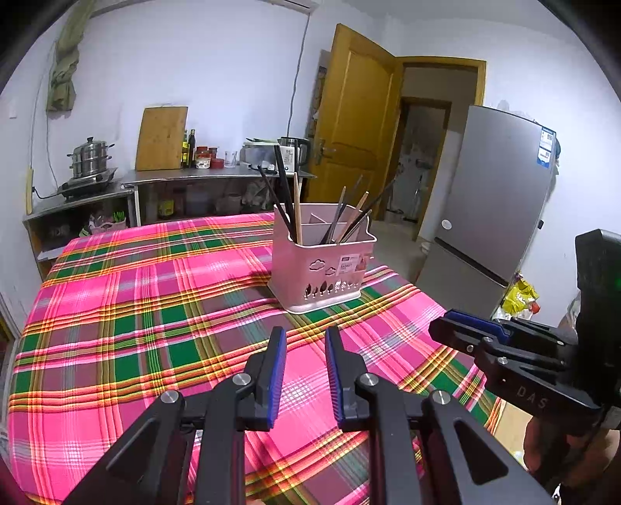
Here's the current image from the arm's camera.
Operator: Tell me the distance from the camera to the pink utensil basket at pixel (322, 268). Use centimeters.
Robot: 33.9
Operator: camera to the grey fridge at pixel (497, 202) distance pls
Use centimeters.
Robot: 80.5
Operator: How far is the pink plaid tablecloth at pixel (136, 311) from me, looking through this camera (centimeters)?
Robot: 28.7
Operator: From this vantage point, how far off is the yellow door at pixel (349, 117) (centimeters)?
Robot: 149.3
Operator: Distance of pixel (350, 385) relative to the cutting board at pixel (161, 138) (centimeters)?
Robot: 170.2
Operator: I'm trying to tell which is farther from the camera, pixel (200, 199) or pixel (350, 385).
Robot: pixel (200, 199)
